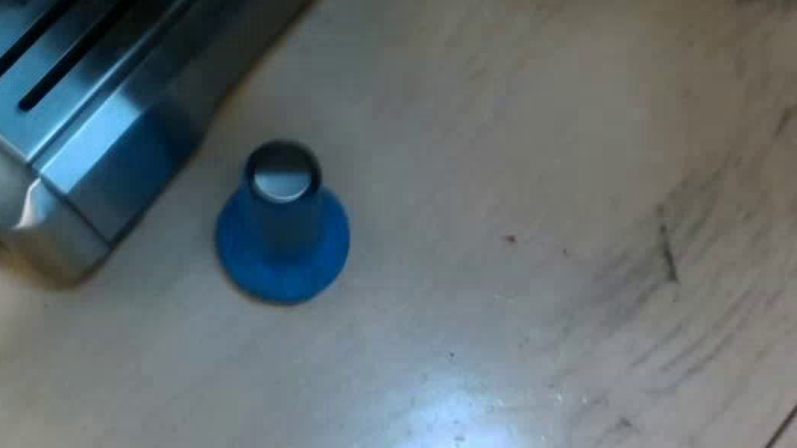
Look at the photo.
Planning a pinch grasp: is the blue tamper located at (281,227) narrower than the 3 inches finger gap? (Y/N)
Y.

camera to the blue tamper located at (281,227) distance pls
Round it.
About 12 inches.

